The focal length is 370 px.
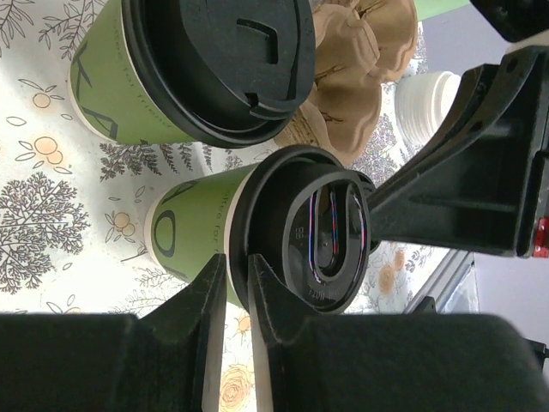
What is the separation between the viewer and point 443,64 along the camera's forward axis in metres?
0.62

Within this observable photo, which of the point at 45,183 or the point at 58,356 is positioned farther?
the point at 45,183

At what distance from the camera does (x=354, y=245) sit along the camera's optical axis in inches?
7.38

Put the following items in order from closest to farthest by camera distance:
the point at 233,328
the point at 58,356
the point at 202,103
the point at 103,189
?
the point at 58,356
the point at 202,103
the point at 103,189
the point at 233,328

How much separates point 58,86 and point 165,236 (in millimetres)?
102

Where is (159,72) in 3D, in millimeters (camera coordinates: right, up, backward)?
(-39, 45, -121)

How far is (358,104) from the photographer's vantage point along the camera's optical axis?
321 millimetres

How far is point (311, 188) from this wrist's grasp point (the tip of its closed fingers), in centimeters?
4.2

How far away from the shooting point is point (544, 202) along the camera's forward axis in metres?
0.18

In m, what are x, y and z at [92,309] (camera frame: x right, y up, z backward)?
(-0.108, -0.061, -0.208)

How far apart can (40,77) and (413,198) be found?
0.21m

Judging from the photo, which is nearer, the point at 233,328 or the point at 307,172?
the point at 307,172

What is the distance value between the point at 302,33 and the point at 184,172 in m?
0.14

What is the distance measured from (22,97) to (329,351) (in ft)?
0.70

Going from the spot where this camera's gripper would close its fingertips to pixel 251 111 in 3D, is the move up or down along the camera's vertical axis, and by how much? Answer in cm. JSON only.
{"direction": "up", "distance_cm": 5.4}

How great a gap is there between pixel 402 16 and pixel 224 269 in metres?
0.35

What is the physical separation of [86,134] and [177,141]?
0.07 m

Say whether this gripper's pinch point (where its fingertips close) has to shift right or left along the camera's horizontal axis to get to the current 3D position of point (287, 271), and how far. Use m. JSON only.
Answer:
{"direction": "right", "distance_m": 0.020}

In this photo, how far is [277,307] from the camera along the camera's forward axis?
8.7 centimetres

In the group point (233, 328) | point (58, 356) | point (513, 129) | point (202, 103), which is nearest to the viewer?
point (58, 356)

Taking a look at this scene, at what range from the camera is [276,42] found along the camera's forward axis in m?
0.14

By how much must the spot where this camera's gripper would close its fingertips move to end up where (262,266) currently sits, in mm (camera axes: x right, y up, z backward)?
(11, 0, 24)

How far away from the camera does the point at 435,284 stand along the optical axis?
23.29 inches

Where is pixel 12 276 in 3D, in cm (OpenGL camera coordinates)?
(-13.5, -3.7, -17.8)

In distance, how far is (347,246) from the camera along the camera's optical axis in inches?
7.16

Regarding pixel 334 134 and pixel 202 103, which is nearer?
pixel 202 103

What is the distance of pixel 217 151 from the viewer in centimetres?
27.7
